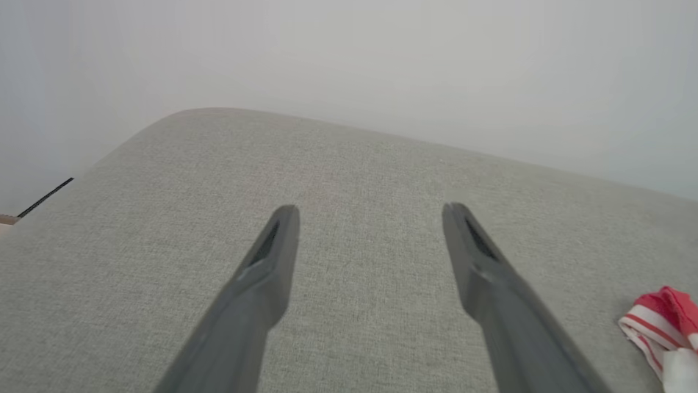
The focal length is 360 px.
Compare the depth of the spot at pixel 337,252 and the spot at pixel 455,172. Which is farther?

The spot at pixel 455,172.

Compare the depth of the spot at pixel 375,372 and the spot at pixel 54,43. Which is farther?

The spot at pixel 54,43.

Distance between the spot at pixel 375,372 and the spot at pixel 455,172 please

24 cm.

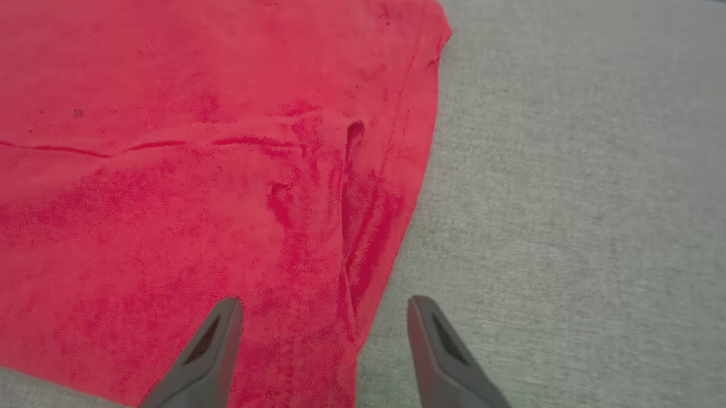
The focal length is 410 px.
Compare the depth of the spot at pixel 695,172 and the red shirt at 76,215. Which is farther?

The spot at pixel 695,172.

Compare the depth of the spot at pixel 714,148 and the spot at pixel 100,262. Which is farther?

The spot at pixel 714,148.

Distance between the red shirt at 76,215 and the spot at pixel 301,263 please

9 cm.

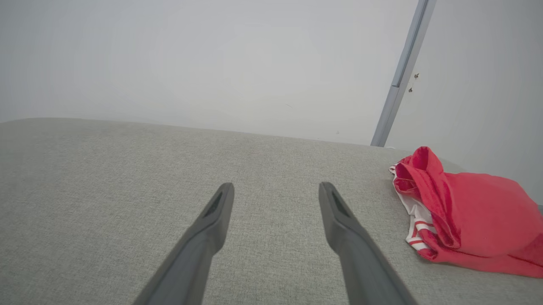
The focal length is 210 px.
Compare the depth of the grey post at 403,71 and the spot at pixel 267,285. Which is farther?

The grey post at 403,71.

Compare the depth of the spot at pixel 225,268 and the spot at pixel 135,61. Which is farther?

The spot at pixel 135,61.

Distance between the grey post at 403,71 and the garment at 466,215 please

45 cm.

